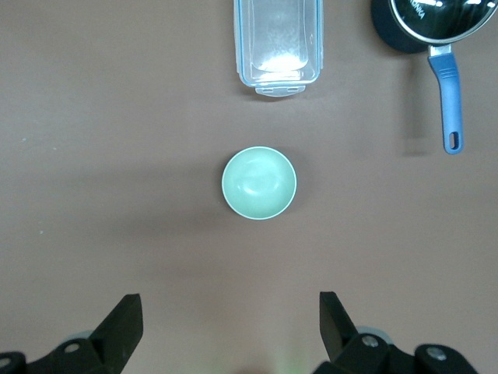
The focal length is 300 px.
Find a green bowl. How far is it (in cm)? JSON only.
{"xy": [258, 181], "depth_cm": 58.0}
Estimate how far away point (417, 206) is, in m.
0.595
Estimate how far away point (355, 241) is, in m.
0.611
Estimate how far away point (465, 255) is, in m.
0.614
